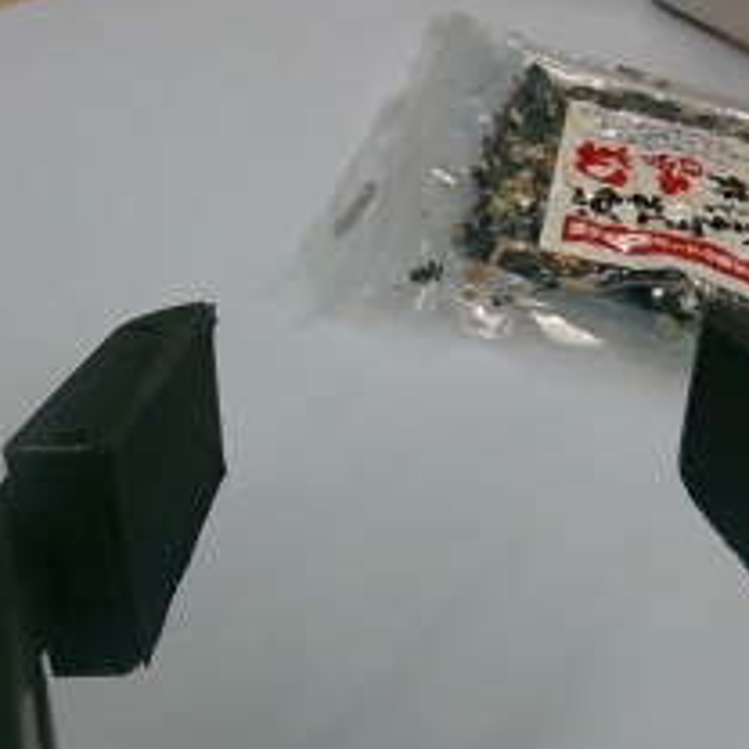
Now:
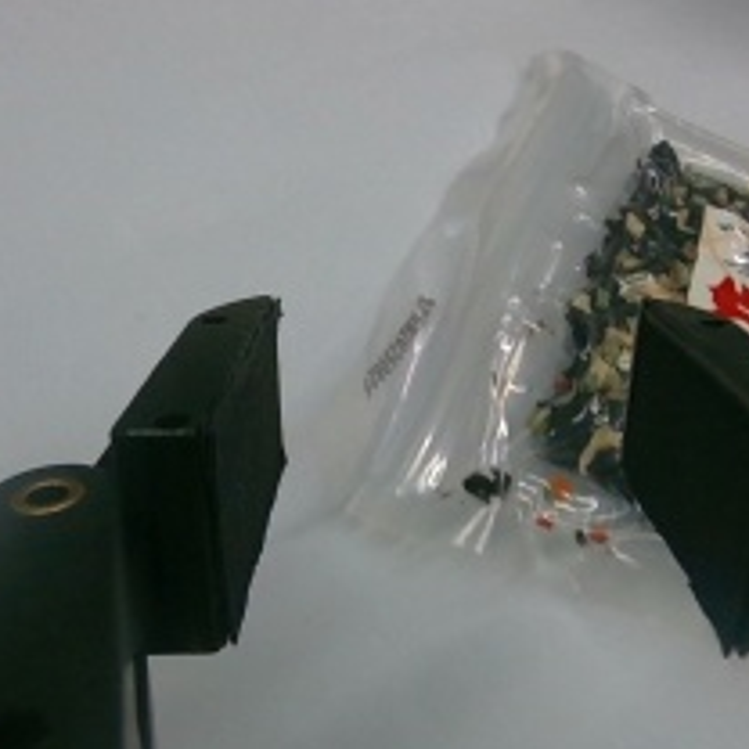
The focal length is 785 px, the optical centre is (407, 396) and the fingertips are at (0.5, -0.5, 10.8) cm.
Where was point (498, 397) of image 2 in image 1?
[428, 224]
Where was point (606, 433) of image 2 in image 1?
[508, 243]
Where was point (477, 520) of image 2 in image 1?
[423, 296]
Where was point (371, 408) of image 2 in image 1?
[341, 246]
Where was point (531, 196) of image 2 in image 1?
[438, 108]
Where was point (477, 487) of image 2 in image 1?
[420, 276]
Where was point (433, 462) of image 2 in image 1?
[390, 270]
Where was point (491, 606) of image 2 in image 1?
[442, 351]
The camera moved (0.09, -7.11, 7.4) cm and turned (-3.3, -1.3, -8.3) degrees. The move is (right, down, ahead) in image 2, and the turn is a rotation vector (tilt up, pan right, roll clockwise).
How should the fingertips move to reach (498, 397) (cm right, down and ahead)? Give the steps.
In image 1: (428, 224)
Lens distortion: small
With the camera's turn undone = (428, 224) rotated by (3.3, 1.3, 8.3) degrees = (475, 182)
Parallax in y = 182 - 397 = -215 px
Pixels from centre = 182 - 396 = -214 px
Depth = (focal length * move down - pixels from centre * move ahead) / parallax = (785 * (-7.11) - (-214) * 7.4) / (-215) = (-5581.35 - (-1583.6)) / (-215) = -3997.75 / (-215) = 18.6 cm
Right of the camera = (x - centre x) * depth / focal length = (498 - 407) * 18.6 / 785 = 2.2 cm
Down from the camera = (y - centre y) * depth / focal length = (397 - 396) * 18.6 / 785 = 0.0 cm
Offset = (right, down, depth) - fingertips = (2.2, 0.0, 18.6) - (0.5, -0.5, 10.8) = (1.7, 0.5, 7.8) cm
Would the fingertips close on that exact spot? no
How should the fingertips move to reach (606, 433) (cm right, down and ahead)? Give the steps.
In image 1: (508, 243)
Lens distortion: small
With the camera's turn undone = (508, 243) rotated by (3.3, 1.3, 8.3) degrees = (552, 213)
Parallax in y = 213 - 433 = -220 px
Pixels from centre = 213 - 396 = -183 px
Depth = (focal length * move down - pixels from centre * move ahead) / parallax = (785 * (-7.11) - (-183) * 7.4) / (-220) = (-5581.35 - (-1354.2)) / (-220) = -4227.15 / (-220) = 19.2 cm
Right of the camera = (x - centre x) * depth / focal length = (606 - 407) * 19.2 / 785 = 4.9 cm
Down from the camera = (y - centre y) * depth / focal length = (433 - 396) * 19.2 / 785 = 0.9 cm
Offset = (right, down, depth) - fingertips = (4.9, 0.9, 19.2) - (0.5, -0.5, 10.8) = (4.4, 1.4, 8.4) cm
Would the fingertips close on that exact spot? no
